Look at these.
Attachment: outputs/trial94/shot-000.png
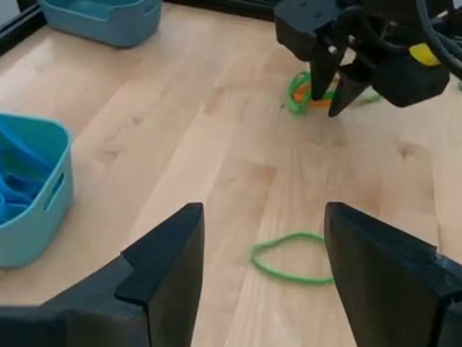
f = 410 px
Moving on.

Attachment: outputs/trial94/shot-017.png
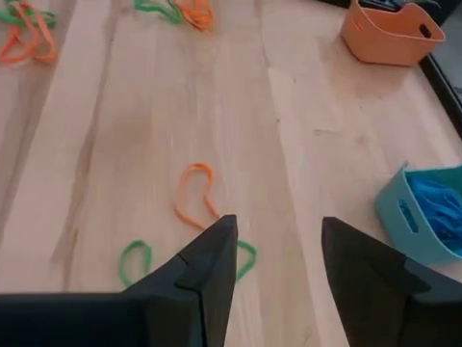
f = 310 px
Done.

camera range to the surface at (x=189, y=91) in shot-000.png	44.4 cm
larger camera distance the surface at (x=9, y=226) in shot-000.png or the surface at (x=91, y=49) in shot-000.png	the surface at (x=91, y=49) in shot-000.png
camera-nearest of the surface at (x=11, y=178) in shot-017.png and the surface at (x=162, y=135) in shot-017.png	the surface at (x=11, y=178) in shot-017.png
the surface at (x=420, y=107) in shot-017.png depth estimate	45.5 cm
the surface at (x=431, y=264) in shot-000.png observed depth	7.1 cm
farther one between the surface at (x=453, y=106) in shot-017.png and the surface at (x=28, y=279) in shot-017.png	the surface at (x=453, y=106) in shot-017.png
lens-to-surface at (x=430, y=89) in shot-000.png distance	32.4 cm
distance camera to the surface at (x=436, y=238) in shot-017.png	25.1 cm
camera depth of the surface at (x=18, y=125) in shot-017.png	27.8 cm
